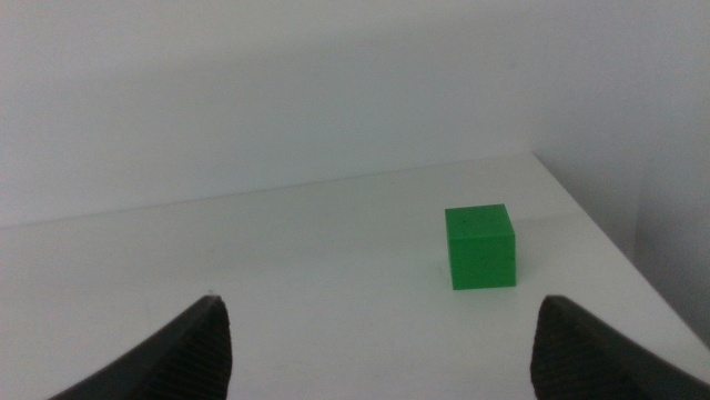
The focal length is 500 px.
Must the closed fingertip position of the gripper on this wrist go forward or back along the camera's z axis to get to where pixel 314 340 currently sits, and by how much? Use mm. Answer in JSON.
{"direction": "forward", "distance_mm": 264}

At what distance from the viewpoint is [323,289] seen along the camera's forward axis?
43.8 cm

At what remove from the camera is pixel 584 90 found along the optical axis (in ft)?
1.994

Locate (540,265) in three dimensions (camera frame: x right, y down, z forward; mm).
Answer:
(158, 56, 429)

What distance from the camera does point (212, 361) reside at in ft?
0.342

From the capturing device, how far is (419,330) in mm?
378

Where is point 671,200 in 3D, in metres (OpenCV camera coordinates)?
(0.378, 0.002, 0.603)

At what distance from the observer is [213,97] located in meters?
0.599

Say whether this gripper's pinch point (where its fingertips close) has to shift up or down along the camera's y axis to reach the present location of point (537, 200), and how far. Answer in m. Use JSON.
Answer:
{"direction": "up", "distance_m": 0.030}

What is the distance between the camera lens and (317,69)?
1.939 feet

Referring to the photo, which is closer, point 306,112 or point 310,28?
point 310,28

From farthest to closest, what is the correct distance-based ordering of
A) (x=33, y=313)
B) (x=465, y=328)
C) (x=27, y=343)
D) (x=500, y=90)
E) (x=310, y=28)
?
(x=500, y=90), (x=310, y=28), (x=33, y=313), (x=27, y=343), (x=465, y=328)

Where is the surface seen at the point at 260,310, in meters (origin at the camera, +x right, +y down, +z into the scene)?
(-0.080, 0.094, 0.424)

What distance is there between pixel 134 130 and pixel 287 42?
0.216 m

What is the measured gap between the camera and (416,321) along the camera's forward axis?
38.7 cm

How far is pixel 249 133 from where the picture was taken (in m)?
0.622

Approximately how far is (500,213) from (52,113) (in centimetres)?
52.6

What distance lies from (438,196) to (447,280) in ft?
0.513

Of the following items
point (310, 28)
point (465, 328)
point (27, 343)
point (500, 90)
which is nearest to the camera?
point (465, 328)

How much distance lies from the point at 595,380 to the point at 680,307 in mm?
634

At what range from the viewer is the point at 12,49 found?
0.563 metres

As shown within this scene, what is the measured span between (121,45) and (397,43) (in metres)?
0.312

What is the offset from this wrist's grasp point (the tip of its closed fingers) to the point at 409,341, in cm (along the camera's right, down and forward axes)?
(3.3, 7.3, 25.0)

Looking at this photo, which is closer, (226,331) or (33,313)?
(226,331)

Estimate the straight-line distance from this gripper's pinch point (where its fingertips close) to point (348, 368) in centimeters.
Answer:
25.0

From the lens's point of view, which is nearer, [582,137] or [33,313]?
[33,313]

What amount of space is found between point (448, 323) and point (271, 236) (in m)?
0.227
